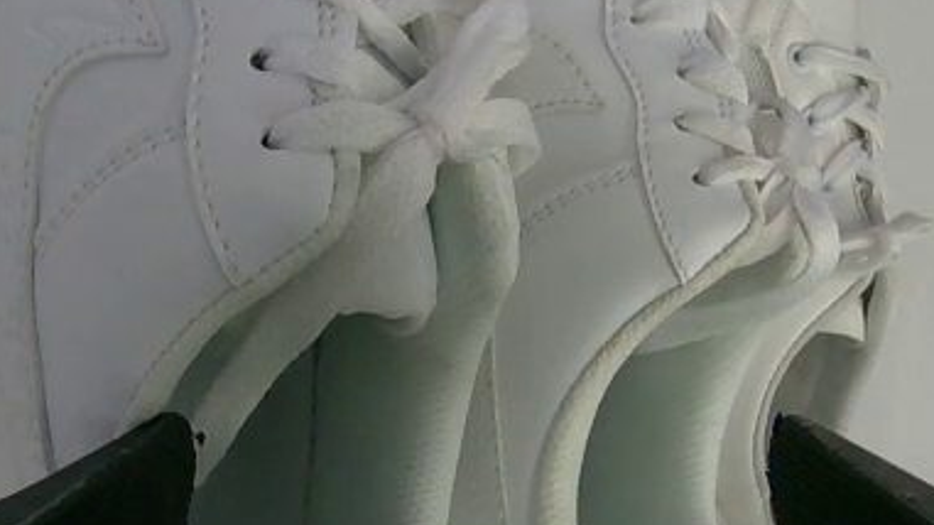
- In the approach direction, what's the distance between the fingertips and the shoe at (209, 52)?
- 33 millimetres
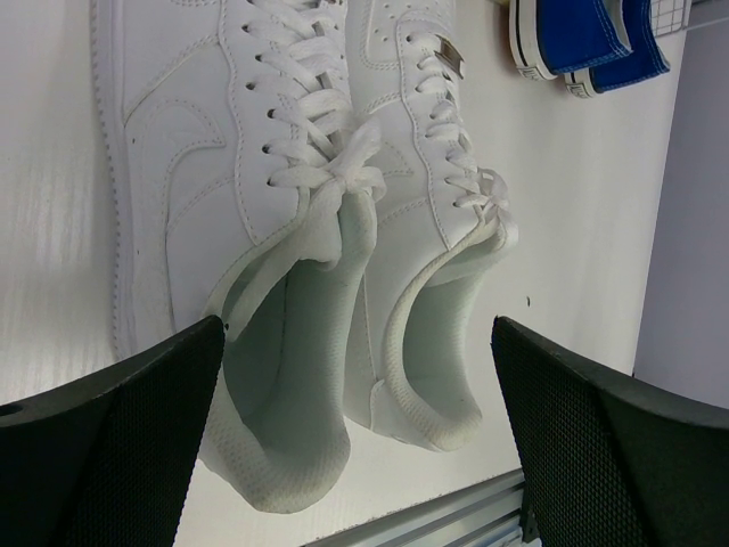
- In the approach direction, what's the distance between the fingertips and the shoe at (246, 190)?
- 27 millimetres
